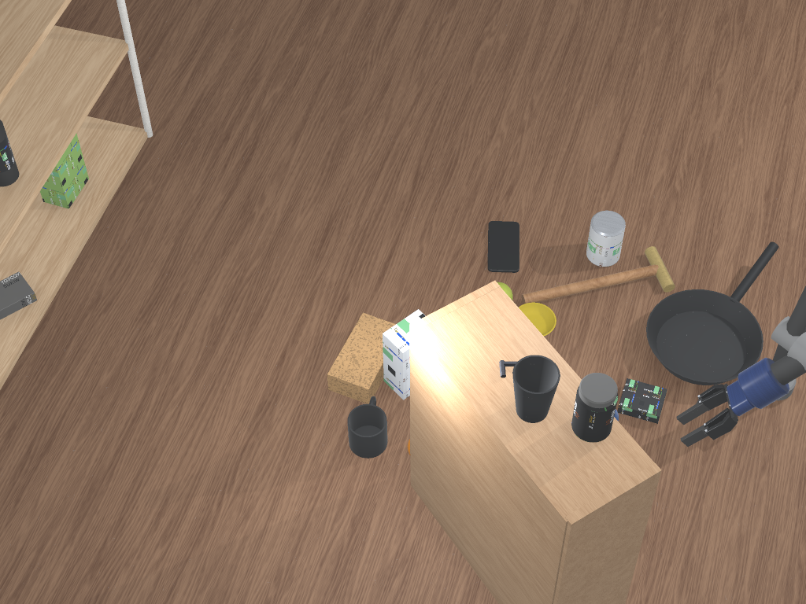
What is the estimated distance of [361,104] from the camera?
3.37 metres

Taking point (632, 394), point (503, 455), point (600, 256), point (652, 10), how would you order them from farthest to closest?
point (652, 10) → point (600, 256) → point (632, 394) → point (503, 455)

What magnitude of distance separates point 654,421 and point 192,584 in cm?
96.3

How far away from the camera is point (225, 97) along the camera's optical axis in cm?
338.3

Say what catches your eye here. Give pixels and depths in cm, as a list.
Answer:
- can (605, 238): 297.3 cm
- pan (708, 331): 293.8 cm

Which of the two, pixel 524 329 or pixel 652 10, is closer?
pixel 524 329

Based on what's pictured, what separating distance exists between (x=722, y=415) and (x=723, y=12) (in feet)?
4.73

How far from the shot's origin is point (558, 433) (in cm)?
218.5

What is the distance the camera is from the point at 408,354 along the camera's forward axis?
2728 millimetres

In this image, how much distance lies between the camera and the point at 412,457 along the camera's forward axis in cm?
262.5

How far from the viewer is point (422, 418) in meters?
2.47

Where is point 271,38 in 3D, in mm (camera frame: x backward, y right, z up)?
(-3513, -330, 665)

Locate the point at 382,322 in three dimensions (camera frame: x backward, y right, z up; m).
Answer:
(-2.892, -0.043, -0.042)

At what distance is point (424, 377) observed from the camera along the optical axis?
235.9 cm

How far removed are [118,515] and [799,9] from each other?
2.14 meters

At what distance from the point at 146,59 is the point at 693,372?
1.56m

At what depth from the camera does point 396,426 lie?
2.80 m

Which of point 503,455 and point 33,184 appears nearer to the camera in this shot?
point 503,455
